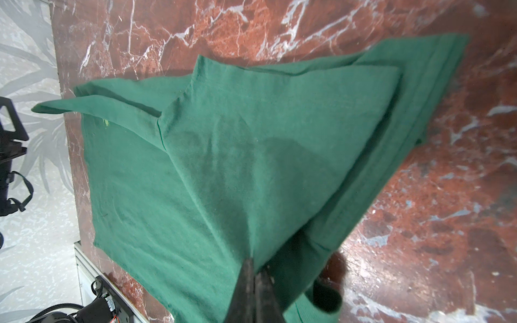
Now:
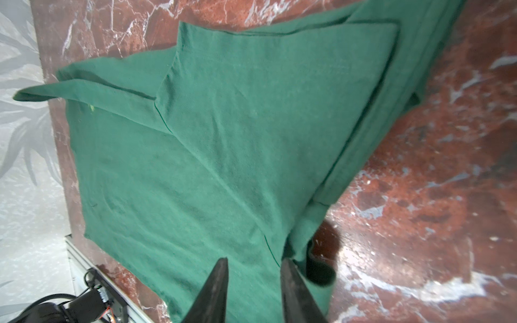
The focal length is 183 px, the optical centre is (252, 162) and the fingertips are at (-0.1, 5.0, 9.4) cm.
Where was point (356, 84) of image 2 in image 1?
[361, 117]
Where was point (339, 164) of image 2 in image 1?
[343, 198]
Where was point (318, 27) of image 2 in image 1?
[326, 68]
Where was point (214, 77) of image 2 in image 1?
[221, 104]
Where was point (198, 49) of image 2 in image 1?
[210, 79]
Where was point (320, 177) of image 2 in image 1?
[315, 207]
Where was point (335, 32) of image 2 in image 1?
[340, 71]
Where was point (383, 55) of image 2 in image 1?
[388, 92]
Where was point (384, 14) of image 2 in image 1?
[389, 59]
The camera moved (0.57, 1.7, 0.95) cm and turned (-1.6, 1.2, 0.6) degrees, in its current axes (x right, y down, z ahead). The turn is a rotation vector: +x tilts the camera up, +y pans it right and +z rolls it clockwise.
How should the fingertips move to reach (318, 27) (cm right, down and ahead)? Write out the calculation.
Same point in image 1: (326, 68)
Lens distortion: small
With the camera's turn undone = (326, 68) rotated by (1.6, -1.2, -0.6) degrees = (322, 61)
Shift in y = 61 - 27 = 34 px
Pixels from centre = 61 - 162 = -101 px
Depth = (focal length × move down - pixels from centre × move ahead) / shift = (183 × 1.7 - (-101) × 0.95) / 34 = (311.1 - (-95.95)) / 34 = 407.05 / 34 = 12.0 cm
Right of the camera ≈ 4.4 cm
Down from the camera ≈ -8.3 cm
Offset = (right, down, depth) - fingertips = (4.4, -8.3, 12.0) - (-0.1, 5.0, 9.4) = (4.5, -13.3, 2.6) cm
Between the fingers? no
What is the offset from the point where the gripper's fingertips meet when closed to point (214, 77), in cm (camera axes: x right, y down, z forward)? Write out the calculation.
Same point in image 1: (221, 104)
Lens distortion: small
With the camera's turn undone = (221, 104) rotated by (1.6, -1.2, -0.6) degrees = (216, 98)
Shift in y = 98 - 77 = 21 px
Pixels from centre = 98 - 162 = -64 px
Depth = (focal length × move down - pixels from centre × move ahead) / shift = (183 × 1.7 - (-64) × 0.95) / 21 = (311.1 - (-60.8)) / 21 = 371.9 / 21 = 17.7 cm
Right of the camera ≈ -3.7 cm
Down from the camera ≈ -7.7 cm
Offset = (right, down, depth) - fingertips = (-3.7, -7.7, 17.7) - (-0.1, 5.0, 9.4) = (-3.6, -12.7, 8.3) cm
Between the fingers? no
